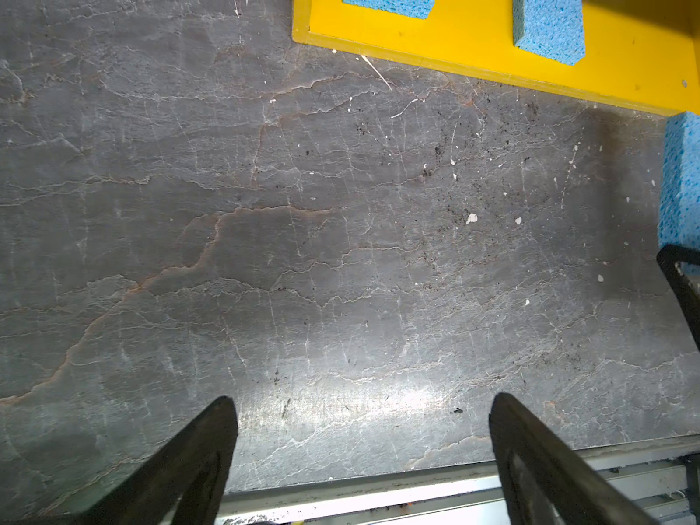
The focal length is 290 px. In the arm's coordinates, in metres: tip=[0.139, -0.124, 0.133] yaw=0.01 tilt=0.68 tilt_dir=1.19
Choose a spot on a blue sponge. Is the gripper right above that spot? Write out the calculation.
Blue sponge: at (547, 20)
Going straight down, the gripper lands at: (314, 351)
Error right in the picture ≈ 0.213 m
Error up in the picture ≈ 0.281 m
Picture right, in the arm's axes = (cos(yaw), sin(yaw)) = (cos(0.01), sin(0.01)) = (1.000, 0.010)
Picture up, in the arm's axes = (-sin(yaw), cos(yaw)) = (-0.010, 1.000)
Move = error right × picture right + error up × picture up = 0.213 × (1.000, 0.010) + 0.281 × (-0.010, 1.000) = (0.210, 0.283) m
Target = tip + move = (0.139, -0.124) + (0.210, 0.283) = (0.349, 0.159) m
Length of the move = √(0.210² + 0.283²) = 0.352 m
Lined up (within 0.02 m)? 0.352 ≥ 0.02, so no
